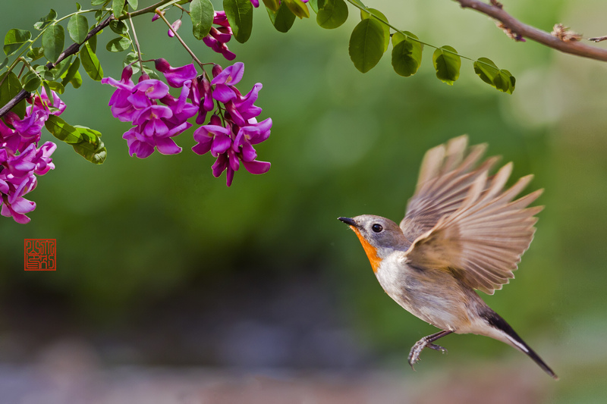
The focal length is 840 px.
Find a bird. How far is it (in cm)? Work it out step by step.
Position in the image: (454, 244)
Opposite edges: (443, 351), (463, 135)
Size in the image = √((463 - 443)² + (351 - 135)²) = 217 px
Real size ≈ 9.5 cm
Depth = focal length × real size / size in the image = 840 × 9.5 / 217 = 36.8 cm
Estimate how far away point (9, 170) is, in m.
0.343
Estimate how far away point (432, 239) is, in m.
0.348
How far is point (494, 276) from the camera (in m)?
0.362
